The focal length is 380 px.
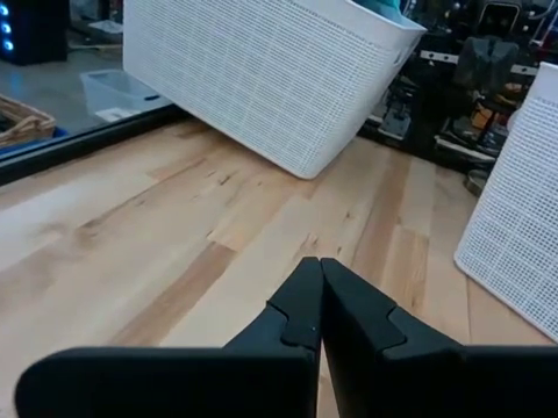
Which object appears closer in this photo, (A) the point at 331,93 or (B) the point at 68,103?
(A) the point at 331,93

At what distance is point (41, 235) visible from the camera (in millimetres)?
325

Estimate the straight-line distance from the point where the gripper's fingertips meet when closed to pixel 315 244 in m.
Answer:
0.298

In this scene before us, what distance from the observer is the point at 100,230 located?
34.7 cm

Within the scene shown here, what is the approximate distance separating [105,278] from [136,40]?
1.317ft

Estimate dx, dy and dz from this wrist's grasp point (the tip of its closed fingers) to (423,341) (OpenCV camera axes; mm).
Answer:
(11, 1, -50)

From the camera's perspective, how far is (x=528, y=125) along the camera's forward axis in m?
0.348

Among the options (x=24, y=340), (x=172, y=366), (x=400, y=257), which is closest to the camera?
(x=172, y=366)

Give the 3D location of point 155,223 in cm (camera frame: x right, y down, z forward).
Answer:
(-12.2, 1.5, 37.5)

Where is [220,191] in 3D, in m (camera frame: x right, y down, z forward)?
(-0.071, -0.022, 0.457)

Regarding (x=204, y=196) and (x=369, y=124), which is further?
(x=369, y=124)

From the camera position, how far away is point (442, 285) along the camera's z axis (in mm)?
395

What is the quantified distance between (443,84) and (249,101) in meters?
0.388

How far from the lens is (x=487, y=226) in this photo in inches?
15.53

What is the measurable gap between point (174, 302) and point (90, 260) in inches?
3.26

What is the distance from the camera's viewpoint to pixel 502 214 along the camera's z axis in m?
0.379

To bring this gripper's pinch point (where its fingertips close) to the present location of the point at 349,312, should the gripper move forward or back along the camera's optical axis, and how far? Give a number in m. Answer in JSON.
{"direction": "back", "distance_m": 0.037}

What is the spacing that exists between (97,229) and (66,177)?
0.329ft

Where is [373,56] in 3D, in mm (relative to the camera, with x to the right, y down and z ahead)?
(101, -162, 397)

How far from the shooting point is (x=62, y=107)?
266.2cm

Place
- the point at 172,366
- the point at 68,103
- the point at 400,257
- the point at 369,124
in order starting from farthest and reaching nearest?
the point at 68,103 > the point at 369,124 > the point at 400,257 > the point at 172,366

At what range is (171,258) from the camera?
338mm

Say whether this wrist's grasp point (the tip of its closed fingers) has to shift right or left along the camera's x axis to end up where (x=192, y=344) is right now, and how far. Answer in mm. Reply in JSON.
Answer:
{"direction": "left", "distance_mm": 74}

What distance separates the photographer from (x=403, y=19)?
1.621ft

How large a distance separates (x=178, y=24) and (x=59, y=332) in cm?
41.2

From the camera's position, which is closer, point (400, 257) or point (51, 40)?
point (400, 257)

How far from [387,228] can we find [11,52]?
13.094 feet
